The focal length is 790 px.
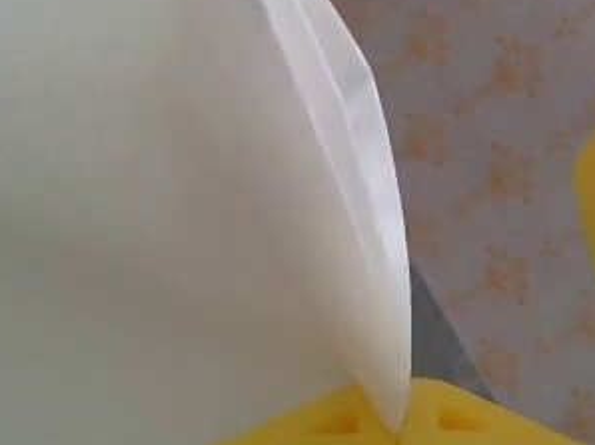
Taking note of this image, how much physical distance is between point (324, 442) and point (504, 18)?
1.952 ft

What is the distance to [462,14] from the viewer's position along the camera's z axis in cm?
64.6

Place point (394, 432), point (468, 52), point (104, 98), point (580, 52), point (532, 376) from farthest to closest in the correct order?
point (532, 376), point (468, 52), point (580, 52), point (104, 98), point (394, 432)

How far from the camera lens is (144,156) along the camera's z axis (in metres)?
0.123

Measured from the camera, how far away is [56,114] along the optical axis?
12.4 cm

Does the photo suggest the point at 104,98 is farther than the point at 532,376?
No

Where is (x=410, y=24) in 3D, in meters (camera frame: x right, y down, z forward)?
(0.102, -0.178, 0.688)

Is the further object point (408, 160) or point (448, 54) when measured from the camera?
point (408, 160)

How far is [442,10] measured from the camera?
658mm

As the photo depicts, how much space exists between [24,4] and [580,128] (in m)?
0.546

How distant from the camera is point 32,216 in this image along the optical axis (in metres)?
0.129

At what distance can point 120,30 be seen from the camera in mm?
120

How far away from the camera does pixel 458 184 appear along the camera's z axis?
27.57 inches

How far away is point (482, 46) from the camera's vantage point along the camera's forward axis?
640 millimetres

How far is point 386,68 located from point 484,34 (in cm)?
11.5

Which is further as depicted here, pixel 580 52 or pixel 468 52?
pixel 468 52

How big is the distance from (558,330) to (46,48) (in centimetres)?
61.9

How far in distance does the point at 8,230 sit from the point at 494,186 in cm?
58.5

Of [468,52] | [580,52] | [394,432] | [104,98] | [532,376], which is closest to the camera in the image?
[394,432]

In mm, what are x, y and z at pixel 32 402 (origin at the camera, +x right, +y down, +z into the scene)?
(-43, 29, 139)

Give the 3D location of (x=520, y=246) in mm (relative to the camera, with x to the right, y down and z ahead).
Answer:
(194, 21, 672)

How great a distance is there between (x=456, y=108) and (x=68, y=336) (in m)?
0.583

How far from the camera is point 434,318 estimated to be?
681 millimetres
